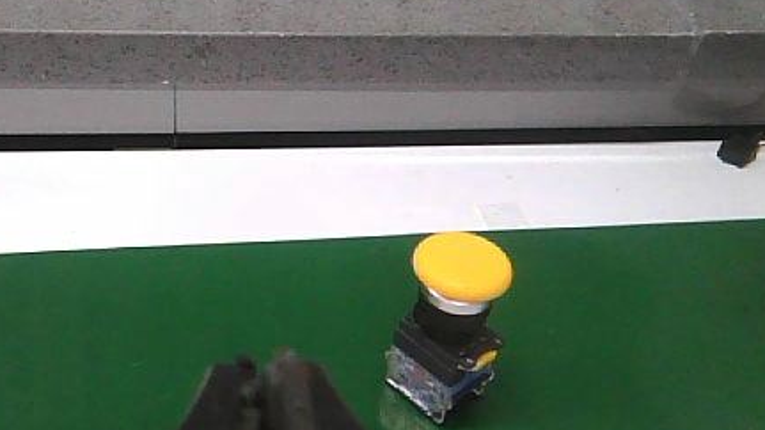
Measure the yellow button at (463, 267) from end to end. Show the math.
Physical size ~ 3.7 cm
Edge pixels: (414, 267), (512, 267)
Size in the image = 512 - 414 = 98 px
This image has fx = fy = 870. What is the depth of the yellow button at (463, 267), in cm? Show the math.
Depth = focal length * physical size / size in the image = 870 * 3.7 / 98 = 32.8 cm
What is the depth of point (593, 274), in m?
0.44
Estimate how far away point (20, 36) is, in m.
0.58
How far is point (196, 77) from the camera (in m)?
0.60
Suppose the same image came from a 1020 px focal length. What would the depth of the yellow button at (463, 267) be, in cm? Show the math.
Depth = focal length * physical size / size in the image = 1020 * 3.7 / 98 = 38.5 cm
